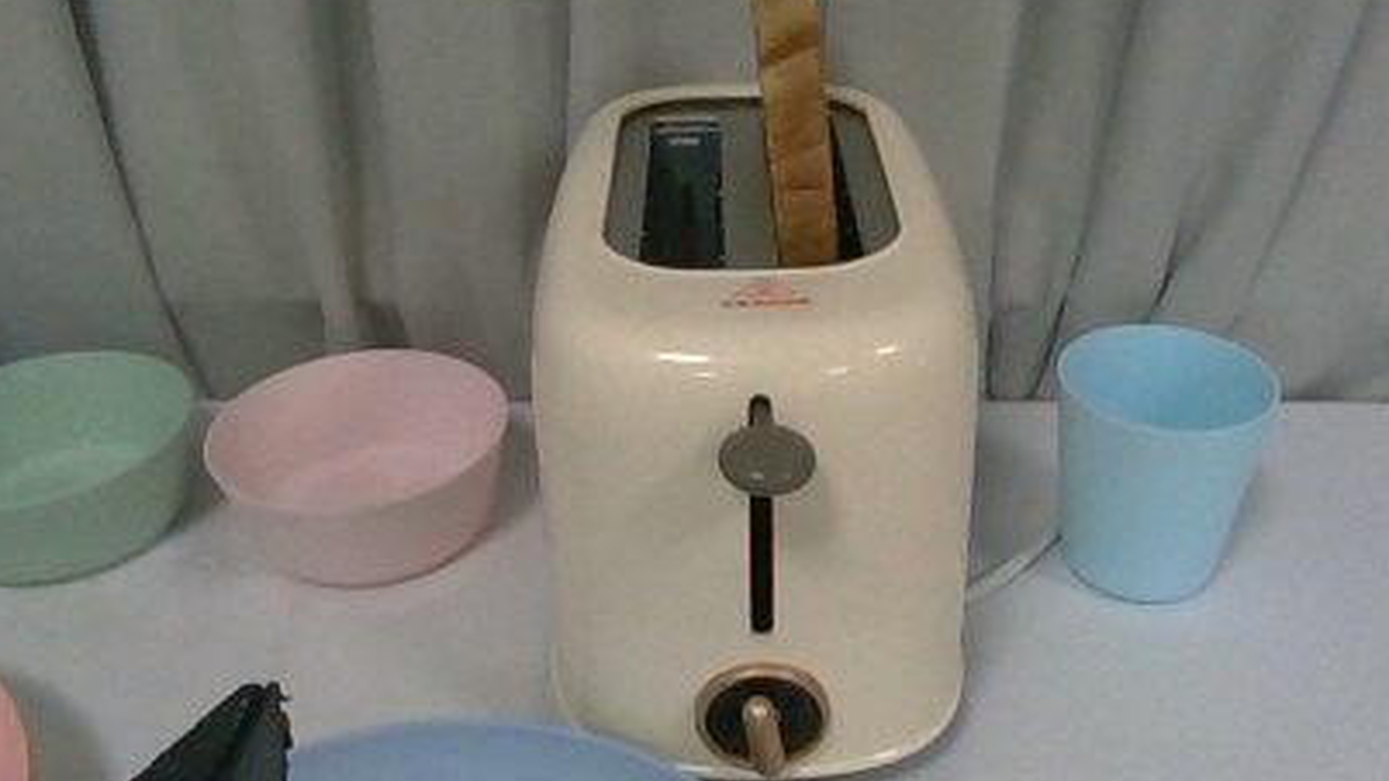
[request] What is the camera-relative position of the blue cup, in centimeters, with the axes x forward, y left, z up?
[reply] [46.5, -16.4, -2.5]
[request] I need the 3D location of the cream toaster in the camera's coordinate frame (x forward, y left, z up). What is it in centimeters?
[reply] [35.1, -1.9, -1.4]
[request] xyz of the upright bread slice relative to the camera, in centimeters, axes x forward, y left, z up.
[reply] [41.7, -3.3, 8.3]
